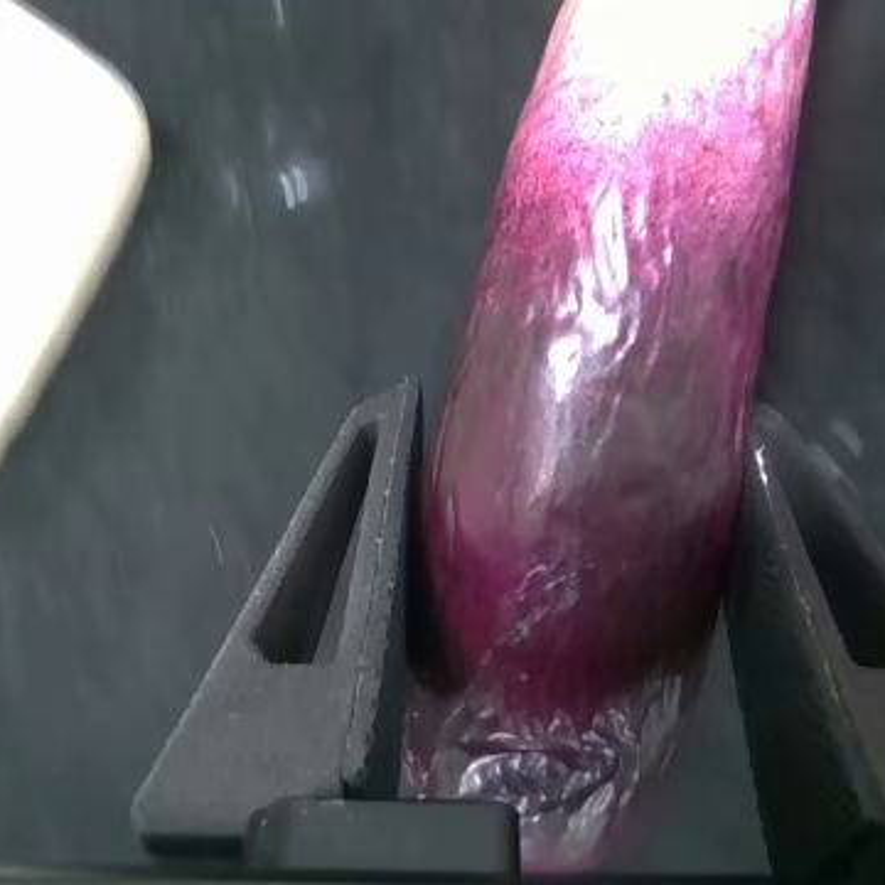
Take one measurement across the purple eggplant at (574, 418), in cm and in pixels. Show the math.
True span ≈ 4.5 cm
Edges: (445, 397), (743, 446)
Span in the image = √((743 − 445)² + (446 − 397)²) = 302 px
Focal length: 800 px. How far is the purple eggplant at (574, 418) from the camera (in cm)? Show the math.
Distance = focal length × true span / span in the image = 800 × 4.5 / 302 = 11.9 cm
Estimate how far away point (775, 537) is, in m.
0.107
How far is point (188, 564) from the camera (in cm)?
14.7
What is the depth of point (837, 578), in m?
0.105
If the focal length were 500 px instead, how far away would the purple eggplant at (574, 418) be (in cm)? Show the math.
Distance = focal length × true span / span in the image = 500 × 4.5 / 302 = 7.5 cm
